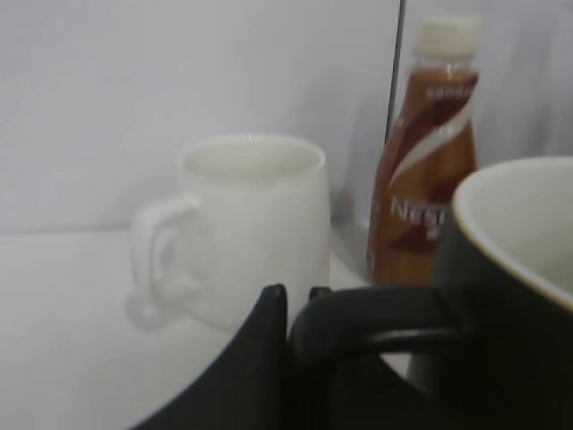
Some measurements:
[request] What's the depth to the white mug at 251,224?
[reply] 8.3 in.
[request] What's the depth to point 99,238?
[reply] 12.7 in.
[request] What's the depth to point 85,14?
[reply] 11.1 in.
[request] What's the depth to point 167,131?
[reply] 12.5 in.
